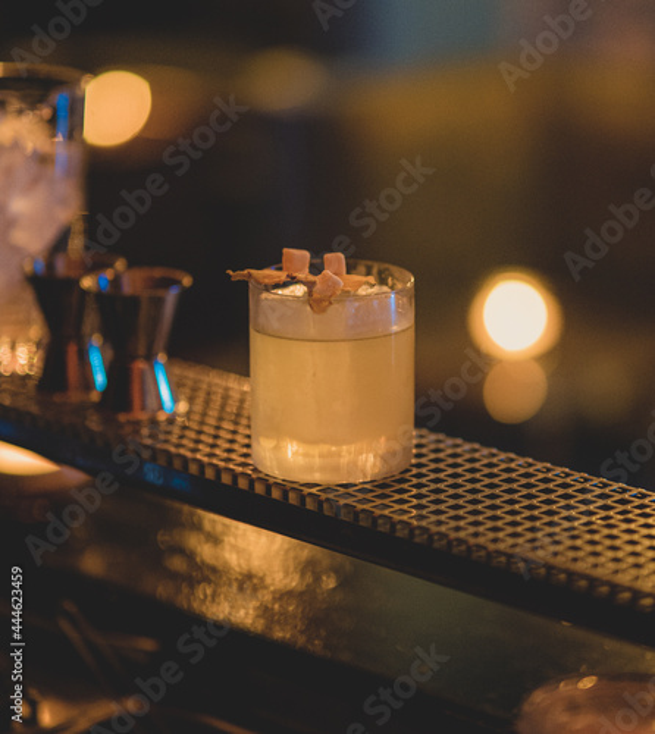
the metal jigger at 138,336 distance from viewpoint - 87 cm
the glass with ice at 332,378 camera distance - 76 cm
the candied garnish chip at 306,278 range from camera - 77 cm
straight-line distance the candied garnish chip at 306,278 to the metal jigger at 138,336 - 14 cm
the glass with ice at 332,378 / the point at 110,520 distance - 29 cm
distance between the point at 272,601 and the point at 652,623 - 27 cm
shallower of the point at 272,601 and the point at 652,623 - The point at 652,623
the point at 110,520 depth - 100 cm
